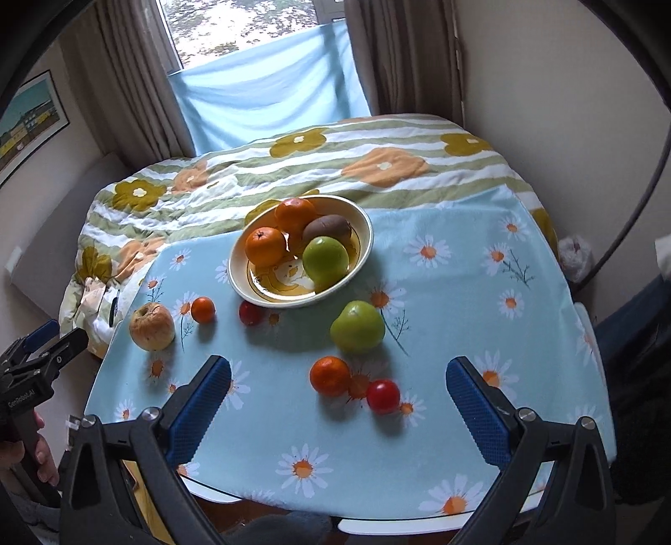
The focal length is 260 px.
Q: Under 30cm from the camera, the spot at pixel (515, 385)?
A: yep
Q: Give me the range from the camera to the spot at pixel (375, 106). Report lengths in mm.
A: Roughly 1190mm.
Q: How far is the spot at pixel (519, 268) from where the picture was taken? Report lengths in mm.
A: About 279mm from the camera.
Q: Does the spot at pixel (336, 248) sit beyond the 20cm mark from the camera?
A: yep
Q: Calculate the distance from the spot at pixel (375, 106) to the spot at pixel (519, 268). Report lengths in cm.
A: Estimated: 135cm.
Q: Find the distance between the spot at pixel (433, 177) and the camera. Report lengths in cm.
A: That's 71cm.
